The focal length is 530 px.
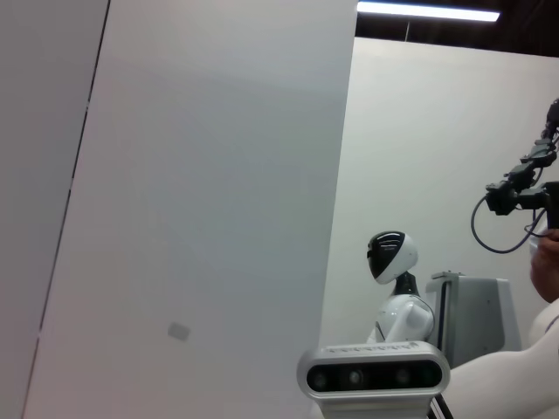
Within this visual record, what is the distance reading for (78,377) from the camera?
74.9 centimetres

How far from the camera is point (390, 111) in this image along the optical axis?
2.886 meters

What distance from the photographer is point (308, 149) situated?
0.796 metres

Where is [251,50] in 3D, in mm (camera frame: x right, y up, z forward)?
(-35, 252, 831)

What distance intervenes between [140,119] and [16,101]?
0.660ft

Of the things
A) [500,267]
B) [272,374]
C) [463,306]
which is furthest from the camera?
[500,267]

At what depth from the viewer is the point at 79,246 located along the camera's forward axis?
2.560ft

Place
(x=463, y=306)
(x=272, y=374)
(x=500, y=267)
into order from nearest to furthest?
(x=272, y=374), (x=463, y=306), (x=500, y=267)

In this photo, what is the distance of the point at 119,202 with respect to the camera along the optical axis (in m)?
0.791

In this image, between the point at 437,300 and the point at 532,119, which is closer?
the point at 437,300

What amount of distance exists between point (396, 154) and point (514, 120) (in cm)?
64.8

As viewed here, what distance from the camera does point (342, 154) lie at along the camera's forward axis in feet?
9.323

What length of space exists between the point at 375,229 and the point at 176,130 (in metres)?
2.065

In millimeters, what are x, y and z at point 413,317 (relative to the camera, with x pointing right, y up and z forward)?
(469, -353, 1789)

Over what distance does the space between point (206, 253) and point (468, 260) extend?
88.16 inches

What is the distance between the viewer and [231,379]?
742 millimetres

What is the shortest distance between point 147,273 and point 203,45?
0.363m

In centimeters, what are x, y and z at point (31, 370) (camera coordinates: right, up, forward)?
(-33.8, -22.2, 75.2)

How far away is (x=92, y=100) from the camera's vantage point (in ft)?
2.689

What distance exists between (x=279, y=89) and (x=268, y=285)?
299mm

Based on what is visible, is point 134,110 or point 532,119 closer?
point 134,110

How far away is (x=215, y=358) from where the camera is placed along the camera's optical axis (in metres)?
0.747

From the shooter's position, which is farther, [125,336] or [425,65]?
[425,65]
